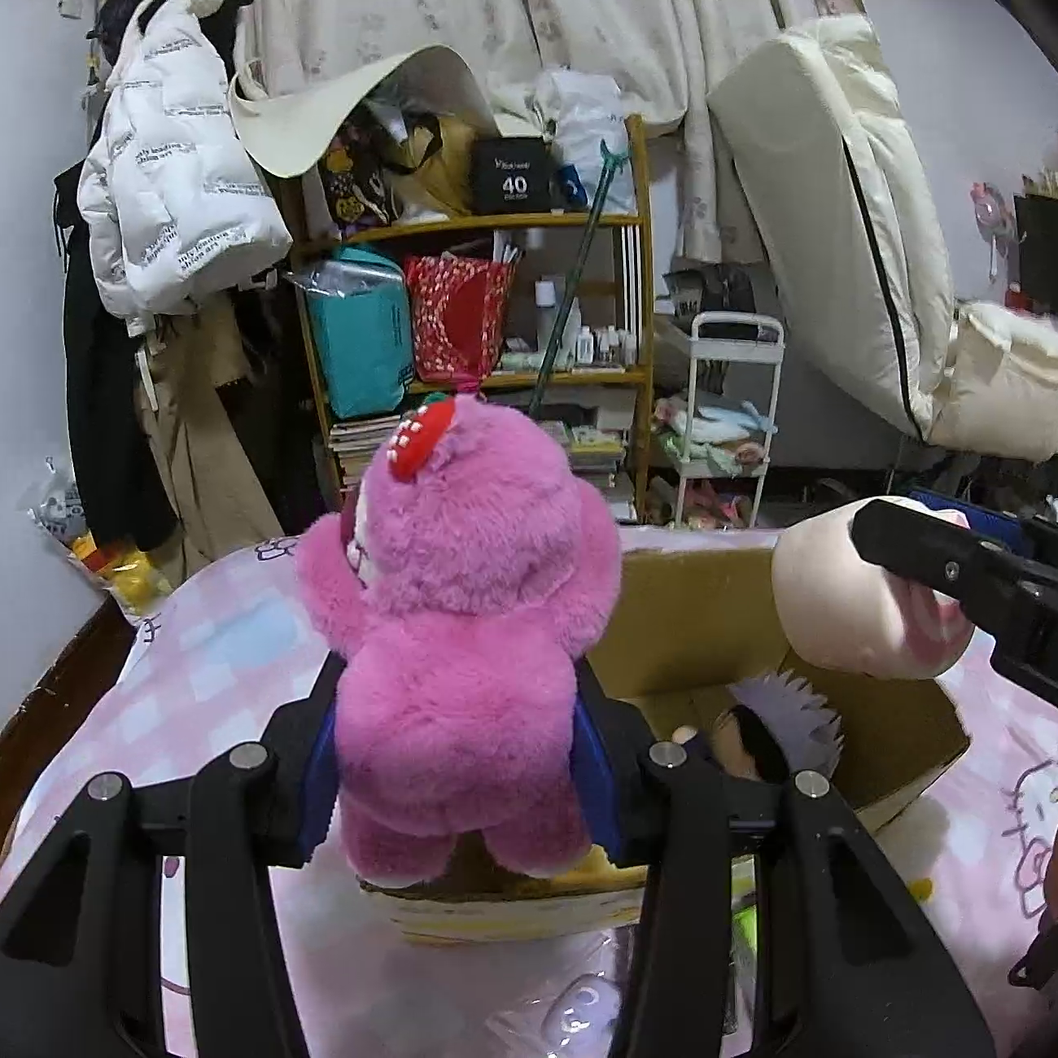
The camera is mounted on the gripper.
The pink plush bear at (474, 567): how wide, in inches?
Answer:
Maybe 2.3 inches.
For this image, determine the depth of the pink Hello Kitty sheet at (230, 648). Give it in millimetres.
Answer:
369 millimetres, roughly.
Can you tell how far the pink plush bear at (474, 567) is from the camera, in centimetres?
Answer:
That's 9.1 centimetres.
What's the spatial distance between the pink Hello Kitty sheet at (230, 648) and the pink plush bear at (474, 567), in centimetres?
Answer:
Straight line: 34.5 centimetres.
